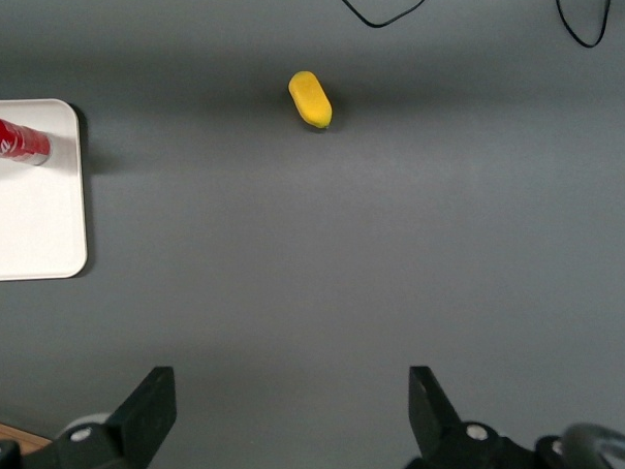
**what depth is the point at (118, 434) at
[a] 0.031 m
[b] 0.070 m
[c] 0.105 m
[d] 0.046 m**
c

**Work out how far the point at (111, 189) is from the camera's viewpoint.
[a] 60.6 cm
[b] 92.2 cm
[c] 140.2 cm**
a

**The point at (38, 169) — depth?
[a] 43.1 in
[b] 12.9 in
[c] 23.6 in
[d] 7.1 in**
c

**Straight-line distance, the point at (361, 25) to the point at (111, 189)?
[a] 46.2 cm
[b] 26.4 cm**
a

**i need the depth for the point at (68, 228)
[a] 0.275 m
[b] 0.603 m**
b

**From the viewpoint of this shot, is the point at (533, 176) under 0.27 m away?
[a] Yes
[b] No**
b

